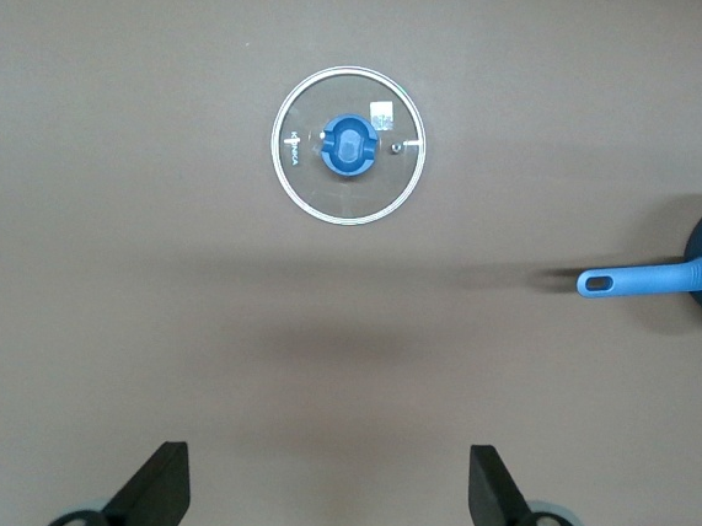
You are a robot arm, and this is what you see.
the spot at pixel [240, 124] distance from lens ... 53.3 centimeters
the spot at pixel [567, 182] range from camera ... 55.0 centimeters
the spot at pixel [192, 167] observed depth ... 54.1 centimeters
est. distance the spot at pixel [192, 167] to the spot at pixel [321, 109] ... 15.9 centimeters
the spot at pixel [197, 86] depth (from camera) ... 52.4 centimeters
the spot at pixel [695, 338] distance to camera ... 58.8 centimeters
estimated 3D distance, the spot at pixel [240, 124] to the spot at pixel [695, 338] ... 61.5 centimeters
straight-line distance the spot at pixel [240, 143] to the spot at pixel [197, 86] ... 7.4 centimeters
